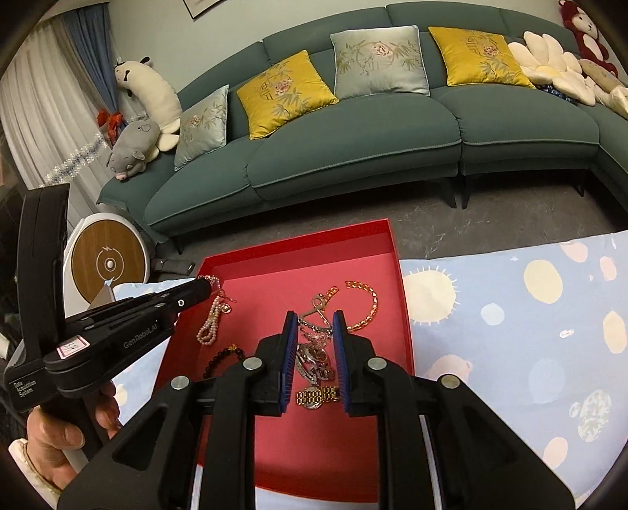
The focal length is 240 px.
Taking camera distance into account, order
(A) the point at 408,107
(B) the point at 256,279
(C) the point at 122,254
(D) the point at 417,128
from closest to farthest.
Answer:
(B) the point at 256,279 → (D) the point at 417,128 → (A) the point at 408,107 → (C) the point at 122,254

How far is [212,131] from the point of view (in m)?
1.03

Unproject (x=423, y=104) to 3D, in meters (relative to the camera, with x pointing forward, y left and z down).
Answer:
(0.625, -0.359, -0.496)

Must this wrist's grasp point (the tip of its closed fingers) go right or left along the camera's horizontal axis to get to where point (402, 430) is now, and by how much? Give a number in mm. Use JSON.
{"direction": "right", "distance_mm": 21}

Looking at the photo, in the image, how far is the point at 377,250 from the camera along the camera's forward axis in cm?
26.5

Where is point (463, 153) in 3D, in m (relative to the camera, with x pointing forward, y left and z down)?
(0.584, -0.451, -0.306)

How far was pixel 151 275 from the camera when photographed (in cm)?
120.8

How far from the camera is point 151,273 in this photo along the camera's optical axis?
120.2 cm

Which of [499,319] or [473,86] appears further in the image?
[473,86]

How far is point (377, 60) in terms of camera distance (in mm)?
735

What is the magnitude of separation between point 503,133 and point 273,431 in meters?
0.84

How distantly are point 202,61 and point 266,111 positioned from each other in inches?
33.42

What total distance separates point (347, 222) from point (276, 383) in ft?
3.01

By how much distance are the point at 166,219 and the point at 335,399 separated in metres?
1.12

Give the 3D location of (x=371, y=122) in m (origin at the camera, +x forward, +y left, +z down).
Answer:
(0.651, -0.177, -0.408)

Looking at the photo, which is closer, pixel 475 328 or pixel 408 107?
pixel 475 328

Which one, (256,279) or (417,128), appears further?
(417,128)

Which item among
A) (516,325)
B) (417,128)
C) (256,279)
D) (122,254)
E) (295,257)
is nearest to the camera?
(516,325)

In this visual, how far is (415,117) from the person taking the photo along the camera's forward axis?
0.59 metres

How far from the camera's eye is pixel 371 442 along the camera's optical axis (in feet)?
0.46

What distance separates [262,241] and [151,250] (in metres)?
0.78

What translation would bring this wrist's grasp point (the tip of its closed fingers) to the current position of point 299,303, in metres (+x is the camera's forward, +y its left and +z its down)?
(0.133, 0.017, 0.017)

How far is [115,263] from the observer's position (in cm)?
89.6

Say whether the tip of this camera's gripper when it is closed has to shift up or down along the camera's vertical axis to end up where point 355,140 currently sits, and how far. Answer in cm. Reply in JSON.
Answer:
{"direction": "up", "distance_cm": 37.1}

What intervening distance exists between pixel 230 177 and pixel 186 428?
87.9cm

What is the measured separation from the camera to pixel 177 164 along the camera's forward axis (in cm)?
116.7

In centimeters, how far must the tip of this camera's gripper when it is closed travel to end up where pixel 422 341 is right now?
11.3
